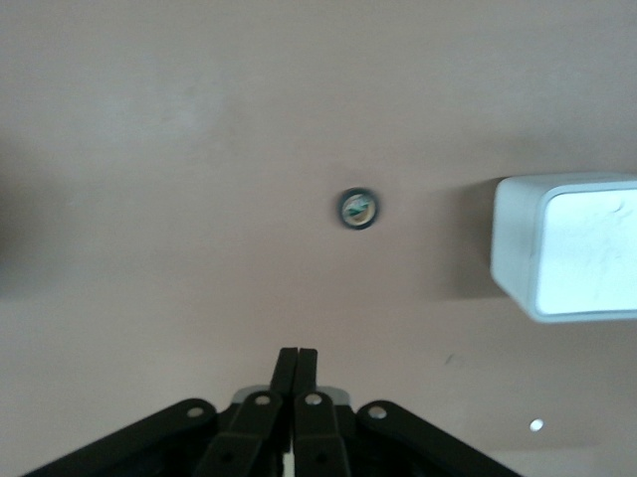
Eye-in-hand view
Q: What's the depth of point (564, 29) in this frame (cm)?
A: 43.6 centimeters
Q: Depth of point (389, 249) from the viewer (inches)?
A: 20.4 inches
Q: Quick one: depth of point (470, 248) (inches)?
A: 20.2 inches
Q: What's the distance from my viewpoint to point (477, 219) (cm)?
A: 50.2 centimeters
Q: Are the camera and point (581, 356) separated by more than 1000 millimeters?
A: No
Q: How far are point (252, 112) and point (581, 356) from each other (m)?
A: 0.576 meters
